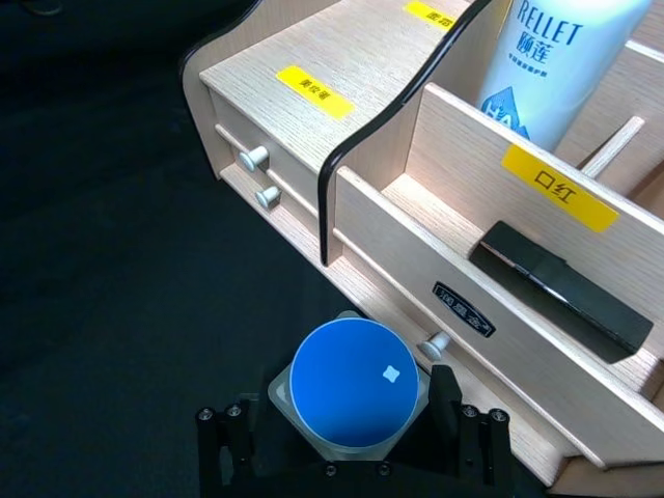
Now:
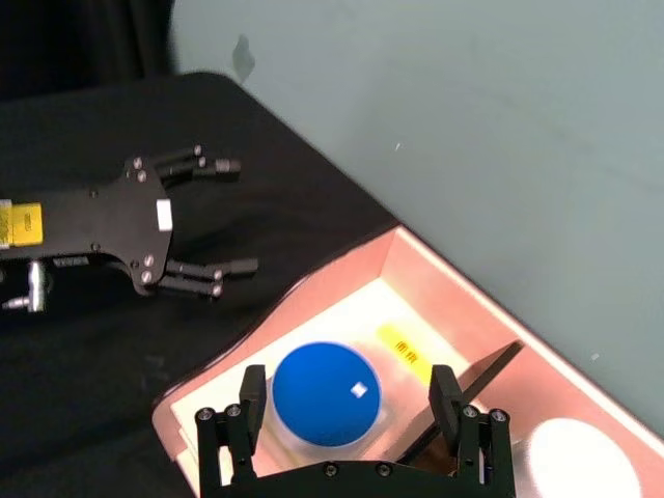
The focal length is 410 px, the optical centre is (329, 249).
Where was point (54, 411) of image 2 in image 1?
[98, 155]
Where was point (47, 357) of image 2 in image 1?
[80, 119]
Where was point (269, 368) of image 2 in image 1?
[294, 43]
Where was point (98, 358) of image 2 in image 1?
[128, 114]
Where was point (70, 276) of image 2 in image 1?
[85, 57]
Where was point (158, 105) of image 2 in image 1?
out of view
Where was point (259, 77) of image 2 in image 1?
out of view
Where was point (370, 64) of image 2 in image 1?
out of view
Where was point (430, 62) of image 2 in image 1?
out of view
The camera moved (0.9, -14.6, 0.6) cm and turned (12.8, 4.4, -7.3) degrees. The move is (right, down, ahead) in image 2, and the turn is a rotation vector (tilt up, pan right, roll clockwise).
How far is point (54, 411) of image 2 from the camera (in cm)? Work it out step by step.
Match in image 1: (98, 155)
Lens distortion: small
With the camera's turn undone = (98, 155) rotated by (-12.8, -4.4, 7.3) degrees = (72, 215)
Shift in y = 215 - 411 = -196 px
Pixels from centre = 215 - 249 = -34 px
Depth = (focal length * move down - pixels from centre * move ahead) / shift = (410 * (-14.6) - (-34) * 0.6) / (-196) = (-5986 - (-20.4)) / (-196) = -5965.6 / (-196) = 30.4 cm
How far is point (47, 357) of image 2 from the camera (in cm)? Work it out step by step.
Match in image 1: (80, 119)
Lens distortion: small
With the camera's turn undone = (80, 119) rotated by (-12.8, -4.4, 7.3) degrees = (63, 179)
Shift in y = 179 - 357 = -178 px
Pixels from centre = 179 - 249 = -70 px
Depth = (focal length * move down - pixels from centre * move ahead) / shift = (410 * (-14.6) - (-70) * 0.6) / (-178) = (-5986 - (-42)) / (-178) = -5944 / (-178) = 33.4 cm
